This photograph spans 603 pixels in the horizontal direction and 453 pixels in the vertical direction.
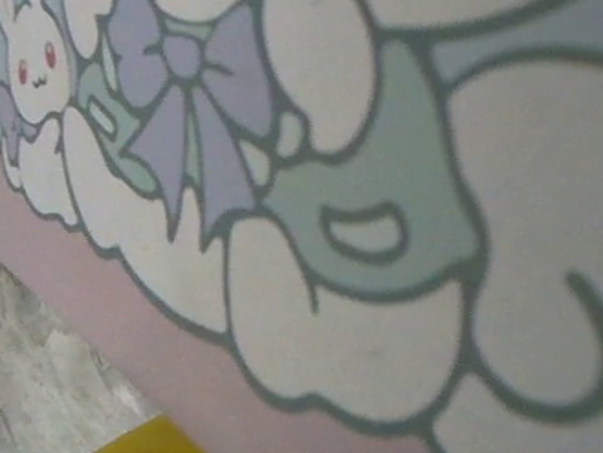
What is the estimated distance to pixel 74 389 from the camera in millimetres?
343

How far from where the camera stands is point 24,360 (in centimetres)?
40.5

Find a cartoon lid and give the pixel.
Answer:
[514,68]

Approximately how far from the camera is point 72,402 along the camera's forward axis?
1.144 feet

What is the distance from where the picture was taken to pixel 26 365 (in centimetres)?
40.4
